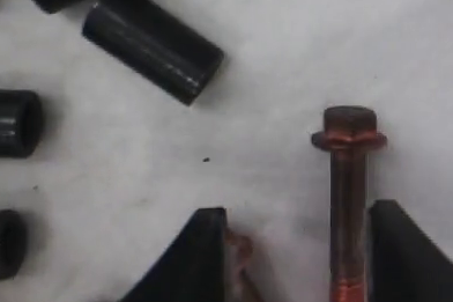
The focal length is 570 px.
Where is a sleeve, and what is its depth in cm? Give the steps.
Pixel: (154, 42)
Edges: (134, 69), (172, 13)
Span in pixels = √((172 - 134)² + (69 - 13)²) = 68 px
Physical span ≈ 1.7 cm
Depth = focal length × physical span / span in pixels = 570 × 1.7 / 68 = 14.2 cm
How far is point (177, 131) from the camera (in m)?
0.149
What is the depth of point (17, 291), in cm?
15.1
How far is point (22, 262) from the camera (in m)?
0.150
